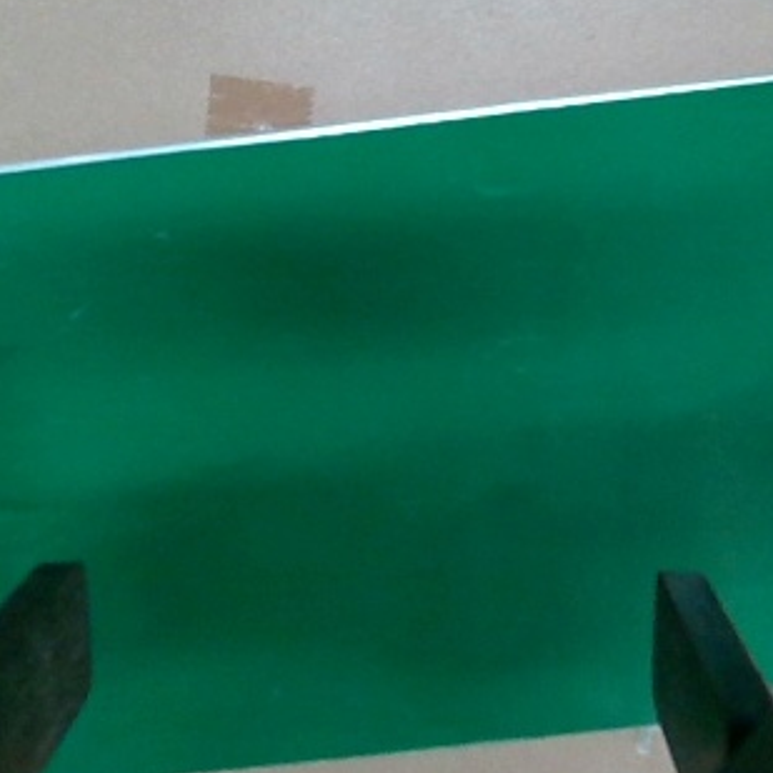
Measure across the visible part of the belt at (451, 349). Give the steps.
Real span: about 14.2 cm
Edge pixels: (427, 126), (494, 738)
Span in pixels = sqrt((494 - 427)^2 + (738 - 126)^2) = 616 px
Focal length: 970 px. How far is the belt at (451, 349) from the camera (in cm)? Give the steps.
Distance = focal length * real span / span in pixels = 970 * 14.2 / 616 = 22.4 cm
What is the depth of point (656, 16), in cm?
26.9
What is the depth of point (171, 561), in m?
0.218
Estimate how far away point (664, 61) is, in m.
0.271
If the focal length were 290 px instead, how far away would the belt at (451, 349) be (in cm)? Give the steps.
Distance = focal length * real span / span in pixels = 290 * 14.2 / 616 = 6.7 cm
